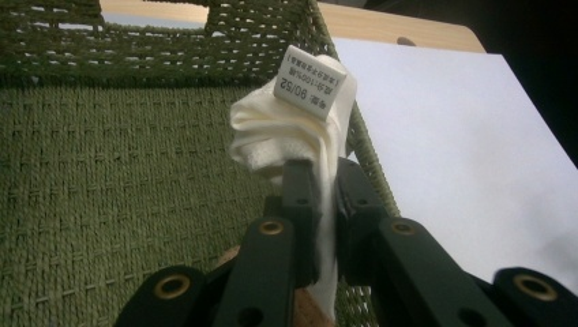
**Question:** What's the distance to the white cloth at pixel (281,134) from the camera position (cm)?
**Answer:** 10.9cm

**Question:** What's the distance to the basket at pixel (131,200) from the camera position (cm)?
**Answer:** 24.2cm

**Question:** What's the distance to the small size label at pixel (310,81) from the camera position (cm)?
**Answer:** 10.0cm

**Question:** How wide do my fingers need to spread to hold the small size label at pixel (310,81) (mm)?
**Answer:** 22mm

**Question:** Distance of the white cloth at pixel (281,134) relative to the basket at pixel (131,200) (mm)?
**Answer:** 188mm

